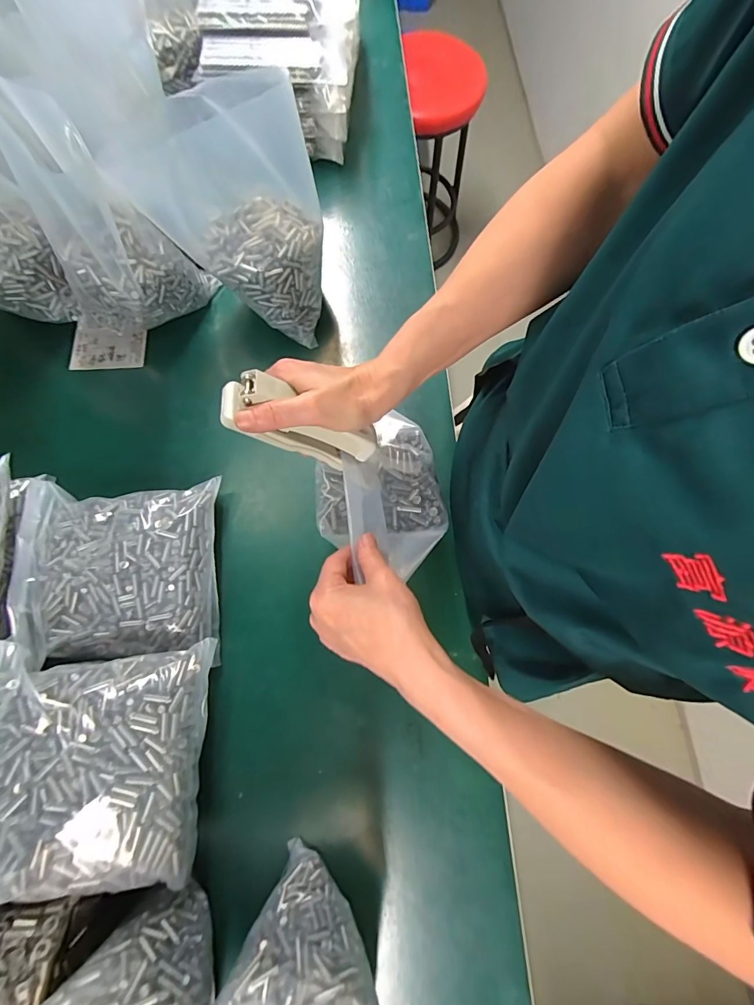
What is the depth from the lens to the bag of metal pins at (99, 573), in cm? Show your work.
Edge pixels: (10, 573), (216, 573)
True size parallel to the image plane ≈ 20.9 cm
Apparent size = 216 - 10 = 206 px
Focal length ≈ 410 px
Distance from the camera = focal length × true size / apparent size = 410 × 20.9 / 206 = 41.6 cm
